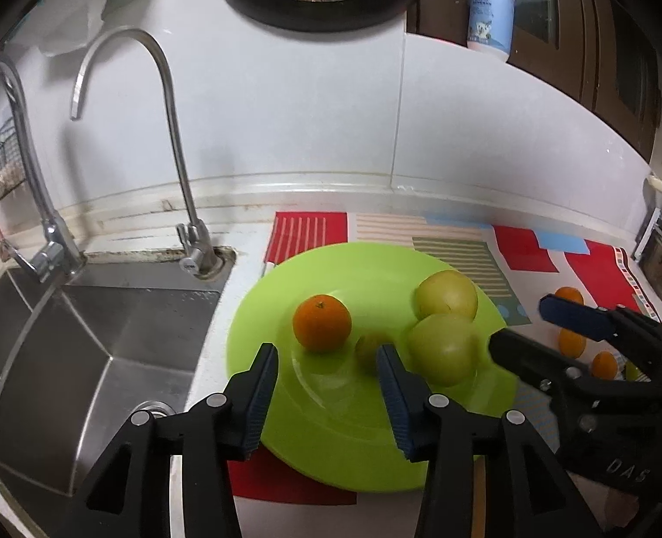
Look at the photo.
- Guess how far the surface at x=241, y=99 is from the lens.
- 24.9 centimeters.
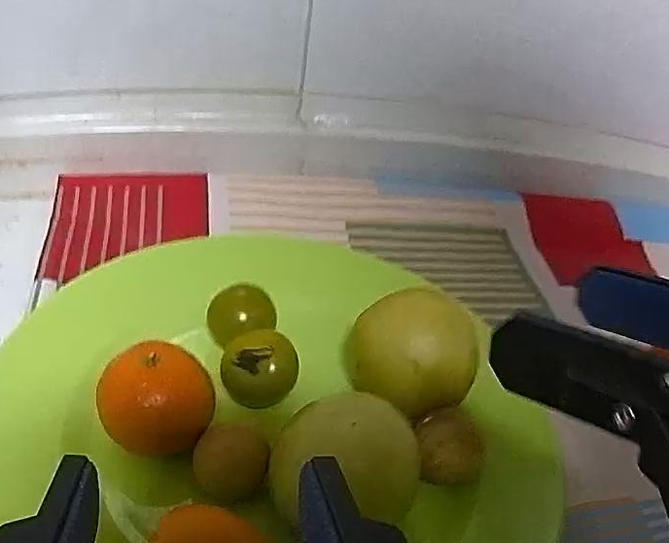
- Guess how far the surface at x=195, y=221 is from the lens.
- 31.0 centimeters.
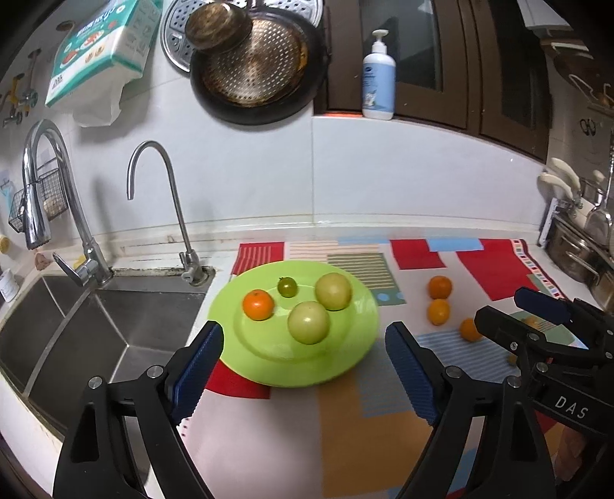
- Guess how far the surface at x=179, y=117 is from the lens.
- 32.1 centimeters.
